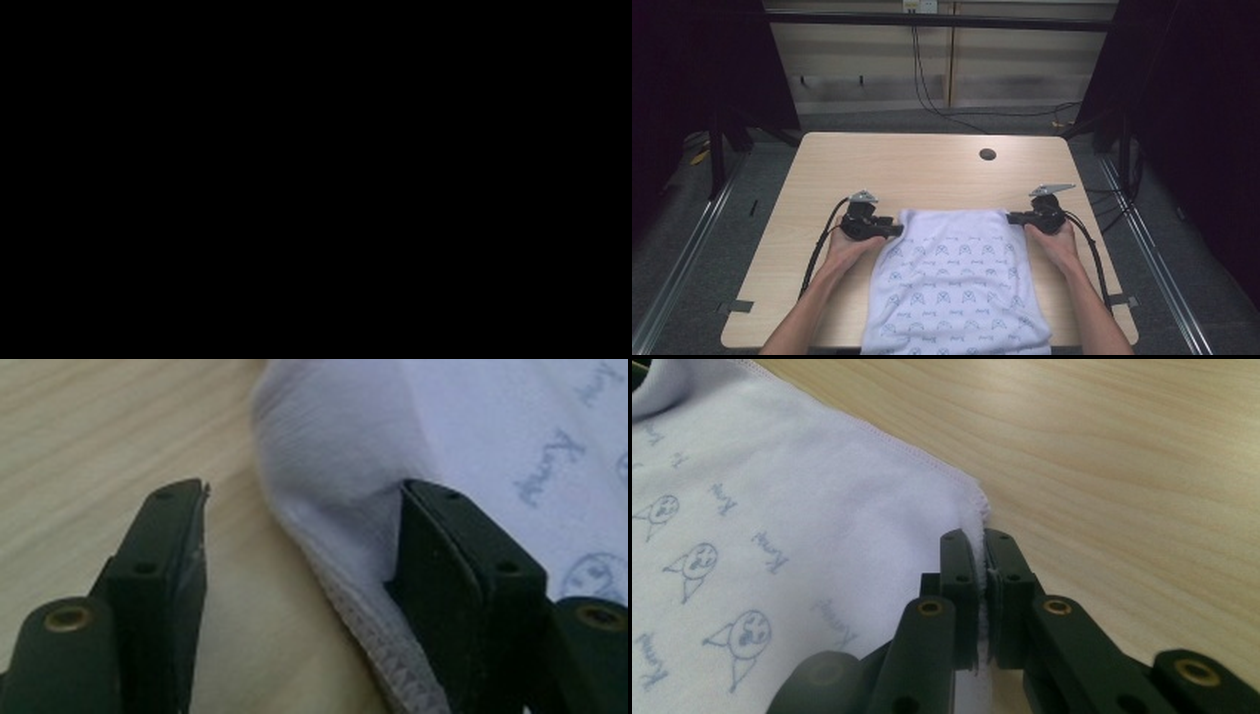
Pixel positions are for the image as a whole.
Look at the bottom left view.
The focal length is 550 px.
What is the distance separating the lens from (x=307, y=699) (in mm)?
111

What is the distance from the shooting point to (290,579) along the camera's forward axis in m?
0.10

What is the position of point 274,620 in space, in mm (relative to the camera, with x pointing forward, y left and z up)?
(115, 8, -17)

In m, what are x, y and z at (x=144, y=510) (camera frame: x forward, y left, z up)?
(0.084, 0.027, 0.004)

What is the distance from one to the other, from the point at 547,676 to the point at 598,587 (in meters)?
0.07

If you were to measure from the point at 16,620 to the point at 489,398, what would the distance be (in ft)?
0.46

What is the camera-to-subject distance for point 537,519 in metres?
0.14

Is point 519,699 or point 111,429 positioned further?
point 111,429

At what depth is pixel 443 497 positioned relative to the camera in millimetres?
94

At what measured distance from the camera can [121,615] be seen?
0.226ft

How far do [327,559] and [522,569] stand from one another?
0.04 meters

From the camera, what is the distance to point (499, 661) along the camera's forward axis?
0.256ft

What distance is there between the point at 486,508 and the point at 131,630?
96 mm

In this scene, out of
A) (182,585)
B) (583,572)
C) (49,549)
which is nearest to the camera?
(182,585)

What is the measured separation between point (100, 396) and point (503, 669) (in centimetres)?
9.9

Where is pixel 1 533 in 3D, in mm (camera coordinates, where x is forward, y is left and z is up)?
(100, 60, 0)

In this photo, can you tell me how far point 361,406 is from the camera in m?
0.11

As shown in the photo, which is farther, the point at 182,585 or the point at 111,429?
the point at 111,429

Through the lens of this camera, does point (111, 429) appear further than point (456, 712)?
Yes

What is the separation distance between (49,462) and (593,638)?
10.0 cm

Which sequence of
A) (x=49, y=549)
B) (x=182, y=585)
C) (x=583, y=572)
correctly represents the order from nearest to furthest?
(x=182, y=585), (x=49, y=549), (x=583, y=572)

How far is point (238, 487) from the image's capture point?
0.12 metres

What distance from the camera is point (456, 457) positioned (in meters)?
0.15
